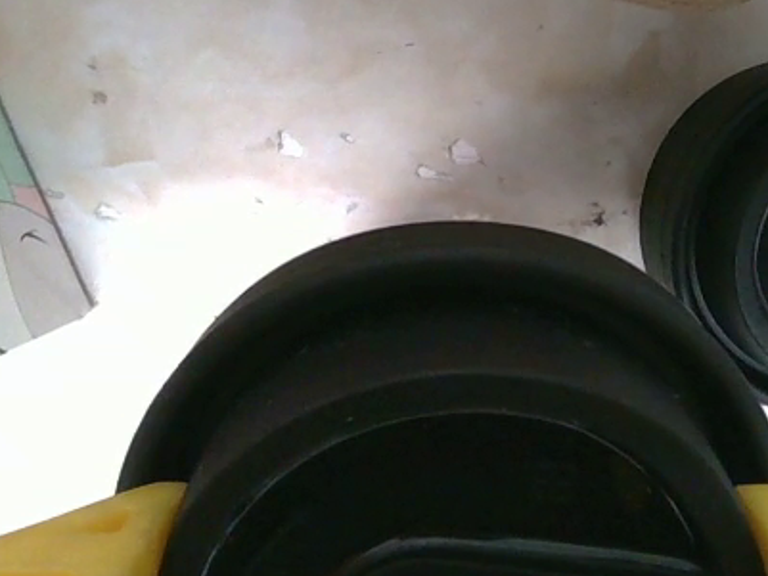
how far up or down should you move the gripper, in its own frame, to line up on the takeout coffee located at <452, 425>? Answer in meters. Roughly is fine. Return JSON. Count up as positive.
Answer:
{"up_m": 0.02}
